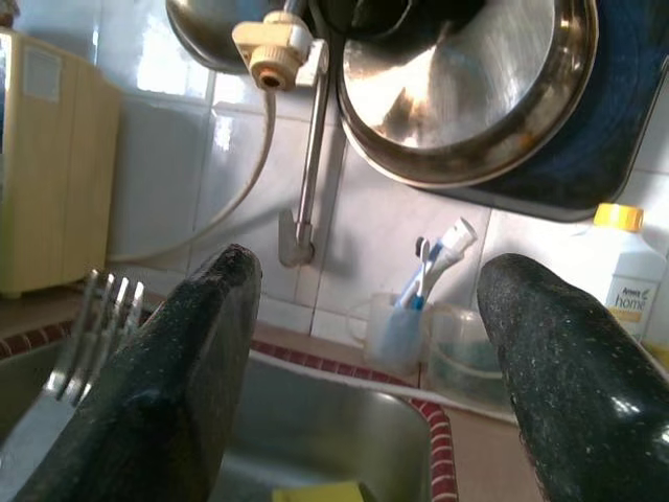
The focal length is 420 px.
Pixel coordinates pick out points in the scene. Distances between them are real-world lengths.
Operator: Quick check: how far is the spot at pixel (195,51) from the spot at pixel (617,151)? Reply in plain English.
Robot: They're about 0.48 m apart.
Operator: the spot at pixel (92,144) or the spot at pixel (570,55) nearer to camera
Reply in plain English.
Robot: Pretty sure it's the spot at pixel (570,55).
Operator: how far is the spot at pixel (152,320) from the spot at pixel (330,114) in real life
Reply in plain English.
Robot: Straight line: 0.50 m.
Operator: Looking at this photo, what's the depth of the spot at pixel (617,151)? Reply in plain English.
Robot: Its depth is about 0.43 m.
Operator: I'd like the distance from the camera to the spot at pixel (152,320). Reply in plain English.
Robot: Its depth is about 0.07 m.
Operator: Can you tell how far the spot at pixel (195,51) is from the camera? Reply in plain English.
Robot: It's 0.50 m away.
